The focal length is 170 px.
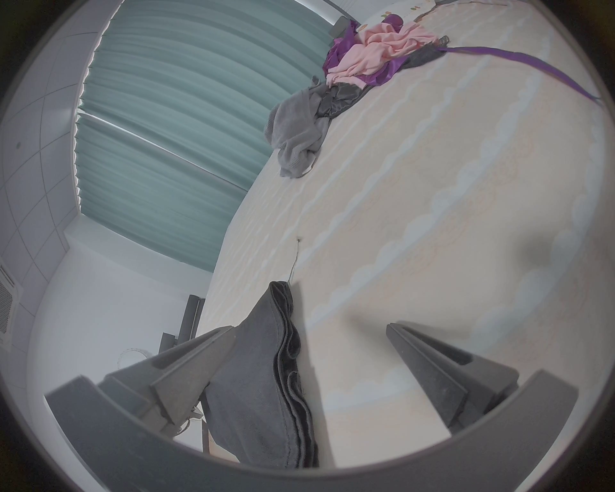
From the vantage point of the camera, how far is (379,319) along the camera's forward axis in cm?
10.1

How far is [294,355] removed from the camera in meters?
0.144

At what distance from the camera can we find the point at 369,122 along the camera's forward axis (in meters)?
0.203

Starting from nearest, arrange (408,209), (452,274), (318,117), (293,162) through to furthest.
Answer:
(452,274)
(408,209)
(293,162)
(318,117)

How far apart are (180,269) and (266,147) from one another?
7.011 feet

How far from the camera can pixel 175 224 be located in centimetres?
174.0

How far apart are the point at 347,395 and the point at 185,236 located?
2446 mm

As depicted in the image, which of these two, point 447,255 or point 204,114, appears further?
point 204,114

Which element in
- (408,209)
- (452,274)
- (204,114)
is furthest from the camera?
(204,114)

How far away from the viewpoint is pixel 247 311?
0.954 ft

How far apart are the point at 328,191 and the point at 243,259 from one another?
1.110 feet

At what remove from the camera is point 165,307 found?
1.921 meters

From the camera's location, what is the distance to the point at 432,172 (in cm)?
10.3

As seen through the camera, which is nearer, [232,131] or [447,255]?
[447,255]

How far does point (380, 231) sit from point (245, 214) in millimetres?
784

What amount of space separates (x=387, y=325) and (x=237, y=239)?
70.0 cm

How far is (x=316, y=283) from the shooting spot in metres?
0.168

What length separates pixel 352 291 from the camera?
0.129 m

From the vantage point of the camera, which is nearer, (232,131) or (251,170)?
(232,131)

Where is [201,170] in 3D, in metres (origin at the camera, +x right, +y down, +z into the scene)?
(-1.039, -0.743, 1.378)

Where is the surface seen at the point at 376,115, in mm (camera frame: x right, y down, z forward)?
(102, -193, 194)

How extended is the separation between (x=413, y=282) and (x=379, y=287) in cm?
2.5

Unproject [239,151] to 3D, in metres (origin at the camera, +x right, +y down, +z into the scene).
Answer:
(-0.613, -0.863, 1.326)
